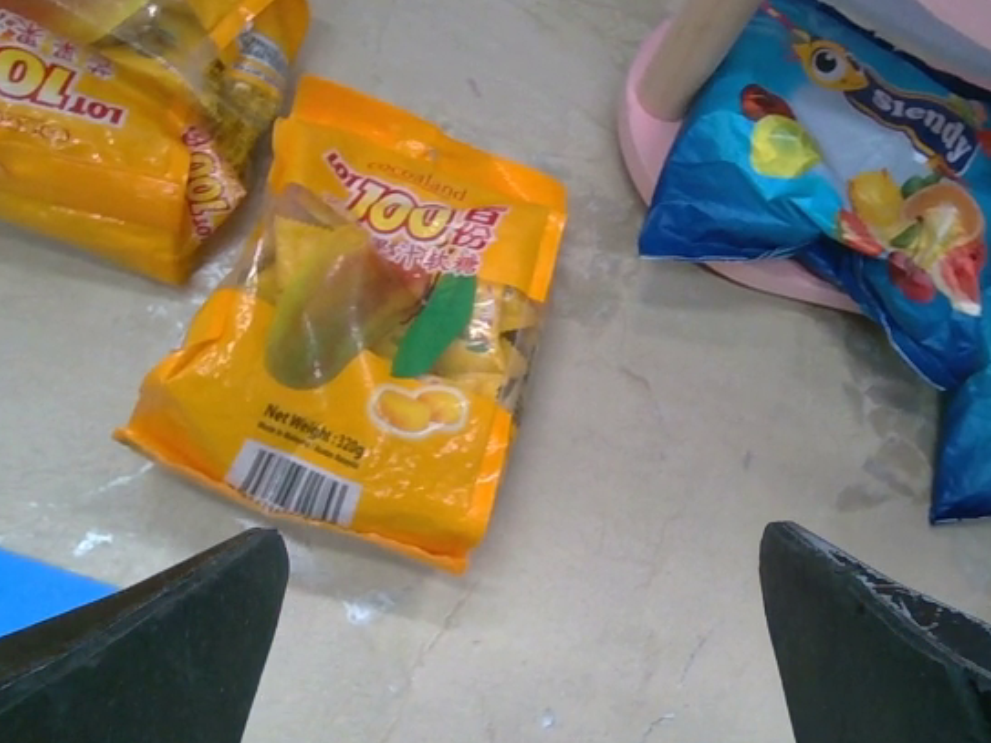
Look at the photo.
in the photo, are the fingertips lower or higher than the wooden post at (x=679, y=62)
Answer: lower
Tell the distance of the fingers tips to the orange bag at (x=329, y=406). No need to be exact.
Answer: 149 millimeters
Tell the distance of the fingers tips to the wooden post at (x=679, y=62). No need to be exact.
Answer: 296 millimeters
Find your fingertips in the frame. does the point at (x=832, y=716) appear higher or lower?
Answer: lower
